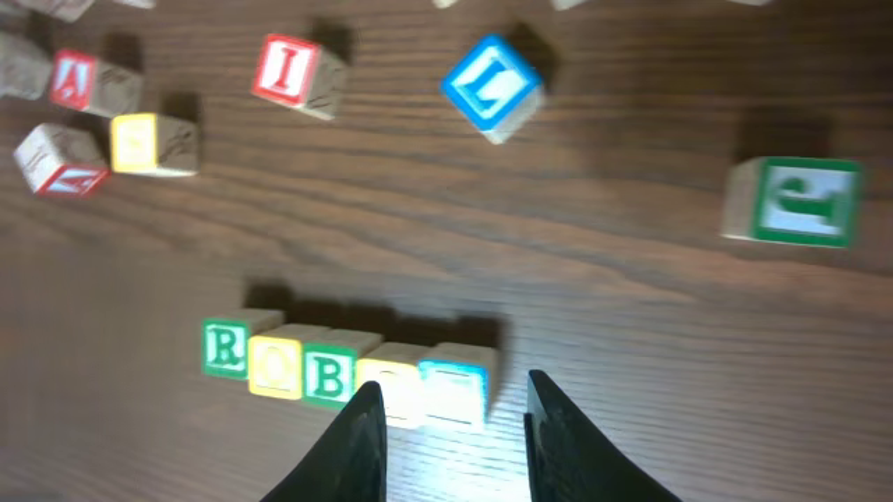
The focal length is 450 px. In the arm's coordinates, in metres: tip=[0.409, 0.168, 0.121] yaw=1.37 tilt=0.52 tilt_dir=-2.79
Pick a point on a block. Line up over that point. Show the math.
Block: pixel (791, 200)
Where the gripper would land: (520, 325)
Error right in the image: about 0.099 m
Error up in the image: about 0.054 m
Image right, in the arm's axes = (cos(yaw), sin(yaw)) = (cos(1.37), sin(1.37)) = (0.199, 0.980)
Image up, in the arm's axes = (-sin(yaw), cos(yaw)) = (-0.980, 0.199)
Move = error right * image right + error up * image up = 0.099 * (0.199, 0.980) + 0.054 * (-0.980, 0.199) = (-0.033, 0.108) m
New position = tip + move = (0.409, 0.168) + (-0.033, 0.108) = (0.376, 0.276) m
Distance to move = sqrt((-0.033)^2 + 0.108^2) = 0.113 m
Lined up before the move (within 0.02 m)? 0.113 >= 0.02, so no
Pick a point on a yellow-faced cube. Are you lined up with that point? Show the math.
Yellow-faced cube: pixel (154, 138)
Where the gripper would land: (520, 325)
Error right in the image: about -0.189 m
Error up in the image: about 0.095 m
Image right, in the arm's axes = (cos(yaw), sin(yaw)) = (cos(1.37), sin(1.37)) = (0.199, 0.980)
Image up, in the arm's axes = (-sin(yaw), cos(yaw)) = (-0.980, 0.199)
Move = error right * image right + error up * image up = -0.189 * (0.199, 0.980) + 0.095 * (-0.980, 0.199) = (-0.131, -0.166) m
New position = tip + move = (0.409, 0.168) + (-0.131, -0.166) = (0.278, 0.002) m
Distance to move = sqrt((-0.131)^2 + (-0.166)^2) = 0.211 m
Lined up (within 0.02 m)? 0.211 >= 0.02, so no
